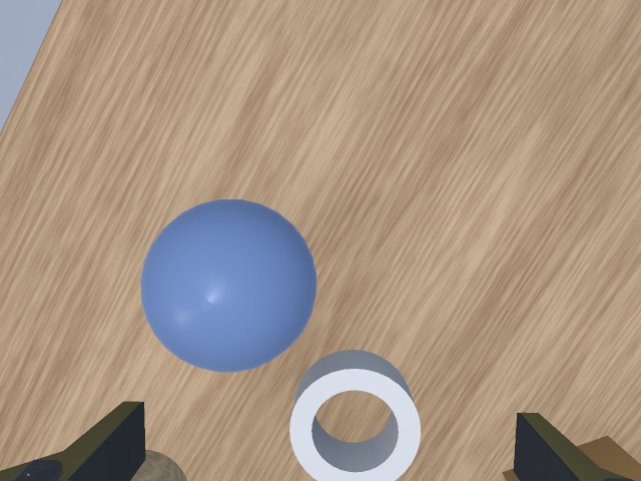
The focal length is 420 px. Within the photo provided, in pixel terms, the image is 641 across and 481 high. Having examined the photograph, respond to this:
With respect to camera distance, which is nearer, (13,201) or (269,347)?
(269,347)

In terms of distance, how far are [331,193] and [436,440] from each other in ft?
0.363

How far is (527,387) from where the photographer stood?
0.557 feet

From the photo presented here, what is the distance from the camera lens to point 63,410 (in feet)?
0.585

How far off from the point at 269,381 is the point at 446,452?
0.259 feet

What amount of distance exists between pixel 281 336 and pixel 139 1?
0.137 meters

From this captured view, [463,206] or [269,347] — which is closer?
[269,347]

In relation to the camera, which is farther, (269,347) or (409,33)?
(409,33)

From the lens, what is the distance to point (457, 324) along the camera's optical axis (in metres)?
0.168

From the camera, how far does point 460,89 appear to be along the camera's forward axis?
0.159m

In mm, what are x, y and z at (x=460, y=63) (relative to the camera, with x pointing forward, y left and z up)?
(158, -53, 67)

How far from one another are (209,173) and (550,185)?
133mm

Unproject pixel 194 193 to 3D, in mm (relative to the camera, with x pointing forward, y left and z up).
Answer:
(167, 50, 19)

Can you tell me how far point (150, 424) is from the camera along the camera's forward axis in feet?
0.582

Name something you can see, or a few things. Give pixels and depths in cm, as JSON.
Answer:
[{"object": "ball", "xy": [228, 286], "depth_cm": 11.3}]

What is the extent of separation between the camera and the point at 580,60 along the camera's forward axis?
0.156 meters

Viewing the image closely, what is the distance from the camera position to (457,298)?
167mm

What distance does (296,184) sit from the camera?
0.540 ft
